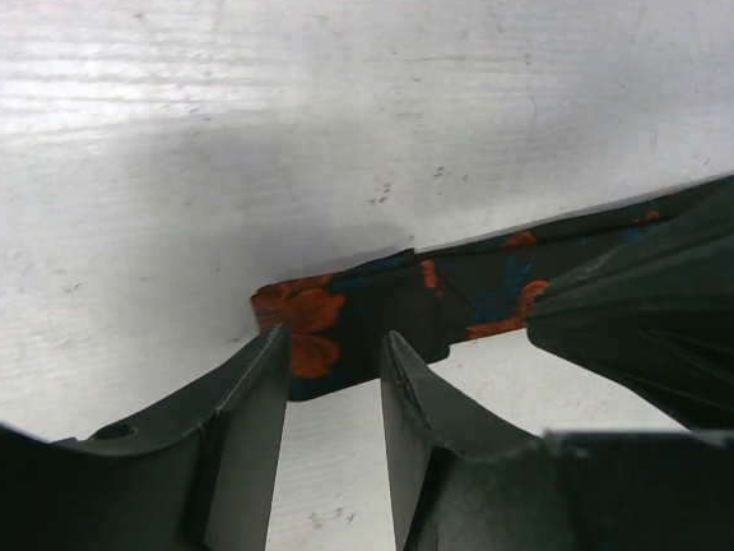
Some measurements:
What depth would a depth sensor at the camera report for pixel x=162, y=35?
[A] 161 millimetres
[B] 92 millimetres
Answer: [A] 161 millimetres
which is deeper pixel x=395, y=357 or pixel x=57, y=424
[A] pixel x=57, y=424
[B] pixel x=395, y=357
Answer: [A] pixel x=57, y=424
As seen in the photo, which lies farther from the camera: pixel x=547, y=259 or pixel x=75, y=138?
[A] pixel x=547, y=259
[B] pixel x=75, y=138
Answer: [A] pixel x=547, y=259
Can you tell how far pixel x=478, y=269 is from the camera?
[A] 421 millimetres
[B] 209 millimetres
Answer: [B] 209 millimetres
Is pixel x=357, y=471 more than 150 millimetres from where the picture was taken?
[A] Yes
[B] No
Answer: [A] Yes
